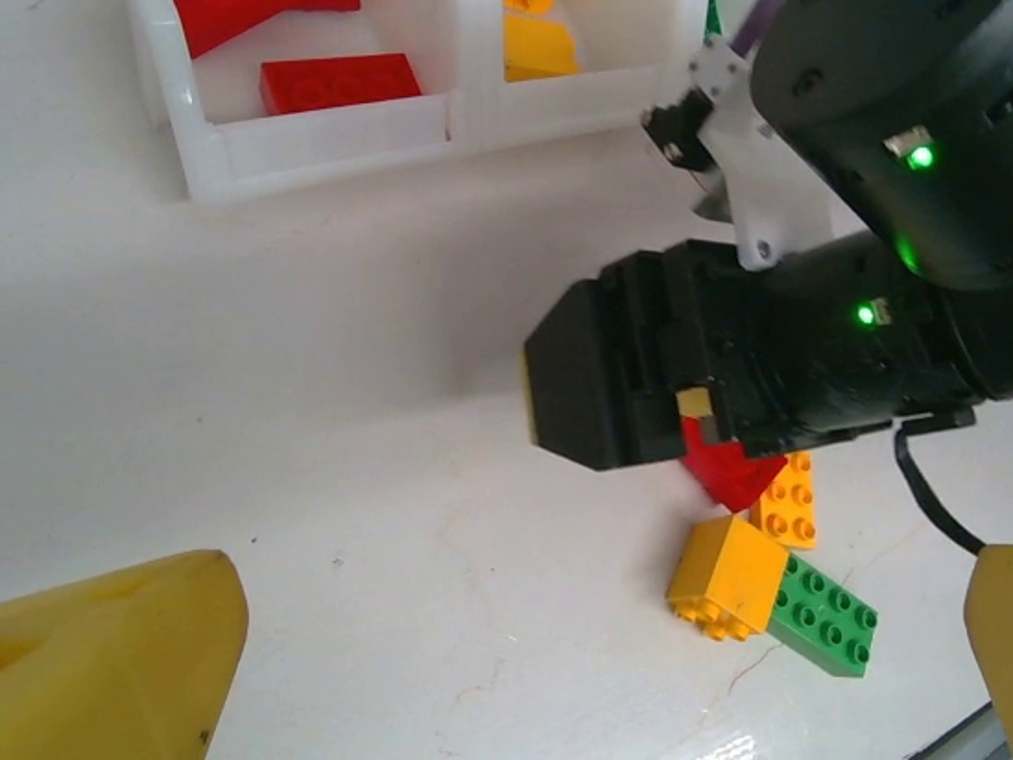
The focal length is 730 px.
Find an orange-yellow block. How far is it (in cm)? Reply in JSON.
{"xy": [731, 565], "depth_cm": 30.0}
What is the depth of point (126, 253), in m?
0.273
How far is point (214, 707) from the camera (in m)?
0.089
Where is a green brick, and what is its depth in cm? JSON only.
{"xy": [818, 620], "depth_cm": 32.1}
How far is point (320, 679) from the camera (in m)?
0.249
